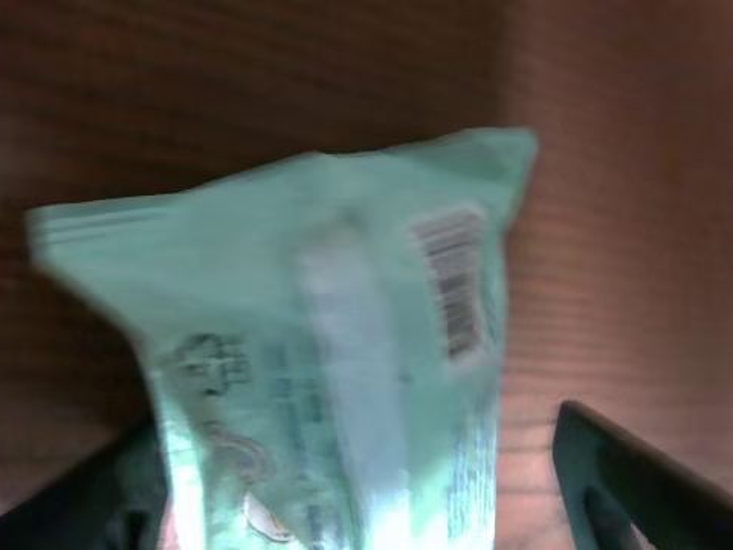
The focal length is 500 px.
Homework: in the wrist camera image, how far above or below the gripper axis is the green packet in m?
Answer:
0.036 up
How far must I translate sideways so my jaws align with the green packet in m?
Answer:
0.008 left
